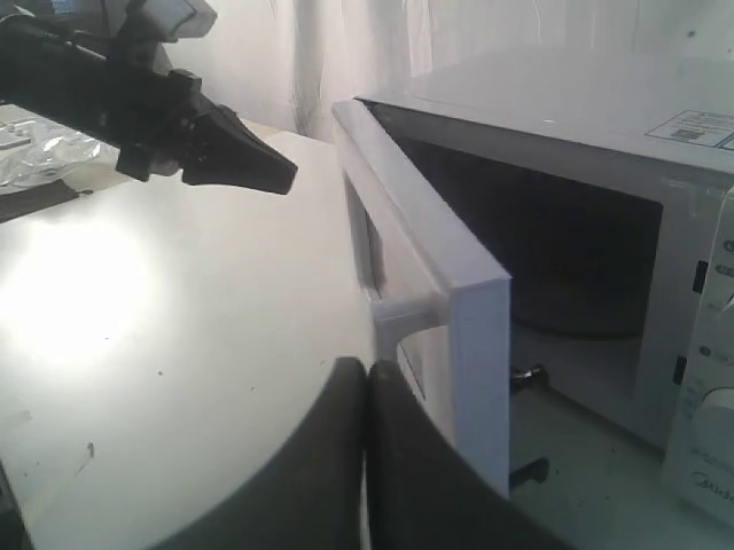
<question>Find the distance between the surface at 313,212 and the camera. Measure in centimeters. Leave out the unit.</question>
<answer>90.9</answer>
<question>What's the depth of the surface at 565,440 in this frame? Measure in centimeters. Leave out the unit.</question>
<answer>49.8</answer>
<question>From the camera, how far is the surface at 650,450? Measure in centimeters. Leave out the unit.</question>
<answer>47.4</answer>
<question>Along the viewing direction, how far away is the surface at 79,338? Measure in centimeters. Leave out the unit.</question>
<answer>66.7</answer>
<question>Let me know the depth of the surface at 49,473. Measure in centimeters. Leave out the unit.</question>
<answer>49.5</answer>
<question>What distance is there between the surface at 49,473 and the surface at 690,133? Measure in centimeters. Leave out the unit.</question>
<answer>57.6</answer>
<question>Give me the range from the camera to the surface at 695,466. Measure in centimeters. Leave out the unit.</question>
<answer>40.0</answer>
